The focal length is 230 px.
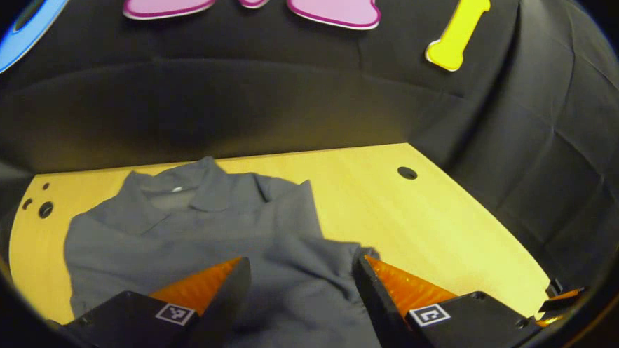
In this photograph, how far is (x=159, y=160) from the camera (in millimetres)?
365

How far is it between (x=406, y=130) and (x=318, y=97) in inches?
12.00

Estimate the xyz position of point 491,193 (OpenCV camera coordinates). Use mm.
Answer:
(581, 82, 541)

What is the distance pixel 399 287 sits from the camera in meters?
0.099

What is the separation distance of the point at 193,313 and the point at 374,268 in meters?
0.106

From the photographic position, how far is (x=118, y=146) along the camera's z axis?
0.954 feet

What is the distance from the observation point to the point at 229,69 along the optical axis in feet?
0.862

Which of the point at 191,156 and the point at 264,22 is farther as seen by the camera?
the point at 191,156

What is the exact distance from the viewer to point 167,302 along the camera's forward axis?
0.073 meters

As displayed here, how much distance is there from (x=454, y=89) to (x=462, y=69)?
7.3 centimetres

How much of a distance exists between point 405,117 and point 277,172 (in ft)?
1.106

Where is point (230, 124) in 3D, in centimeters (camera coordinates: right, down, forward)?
(-13.2, -9.3, 35.3)

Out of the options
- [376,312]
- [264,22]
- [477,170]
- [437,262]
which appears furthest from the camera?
[477,170]

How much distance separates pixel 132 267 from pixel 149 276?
0.108 ft

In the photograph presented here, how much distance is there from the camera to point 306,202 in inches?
13.88

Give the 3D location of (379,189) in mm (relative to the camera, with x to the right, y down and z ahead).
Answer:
(140, 37, 433)

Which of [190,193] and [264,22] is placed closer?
[264,22]

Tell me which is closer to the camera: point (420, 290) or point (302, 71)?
point (420, 290)

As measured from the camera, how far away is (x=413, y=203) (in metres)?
0.411

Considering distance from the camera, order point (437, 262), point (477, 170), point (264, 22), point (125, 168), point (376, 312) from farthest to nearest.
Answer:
point (477, 170) > point (125, 168) > point (437, 262) > point (264, 22) > point (376, 312)

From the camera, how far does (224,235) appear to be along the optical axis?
0.286 m

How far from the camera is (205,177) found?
367 millimetres

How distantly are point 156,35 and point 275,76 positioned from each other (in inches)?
7.38
